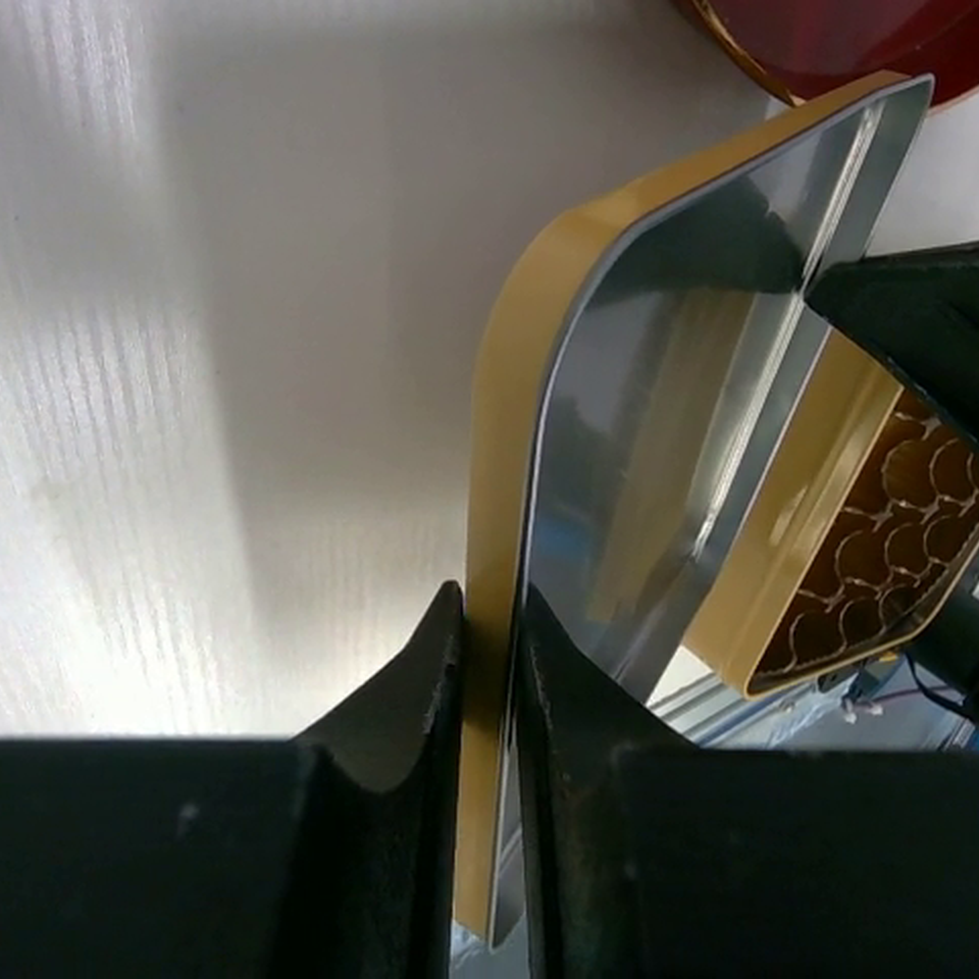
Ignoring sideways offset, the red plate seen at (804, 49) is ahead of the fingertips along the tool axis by 17.3 cm.
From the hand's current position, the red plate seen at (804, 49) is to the right.
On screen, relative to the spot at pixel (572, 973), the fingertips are higher.
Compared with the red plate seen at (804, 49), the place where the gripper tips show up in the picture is lower.
